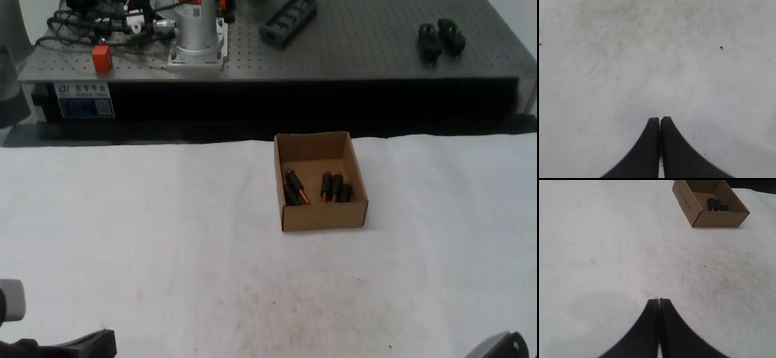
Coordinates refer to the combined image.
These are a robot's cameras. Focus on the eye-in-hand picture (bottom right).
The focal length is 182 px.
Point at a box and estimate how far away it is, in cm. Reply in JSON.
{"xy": [713, 215], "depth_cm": 41.3}
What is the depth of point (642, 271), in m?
0.31
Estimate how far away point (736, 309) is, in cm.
32.4
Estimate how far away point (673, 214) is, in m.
0.43
